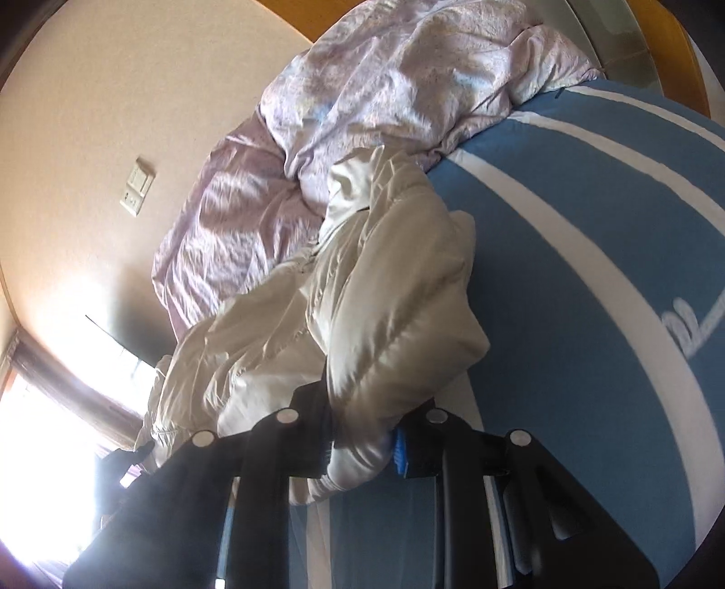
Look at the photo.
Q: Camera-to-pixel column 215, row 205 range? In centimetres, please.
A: Around 50.9 centimeters.
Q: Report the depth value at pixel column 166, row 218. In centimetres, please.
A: About 65.0 centimeters.
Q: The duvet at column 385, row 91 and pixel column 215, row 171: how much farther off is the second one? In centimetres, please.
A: 16.0 centimeters more distance.
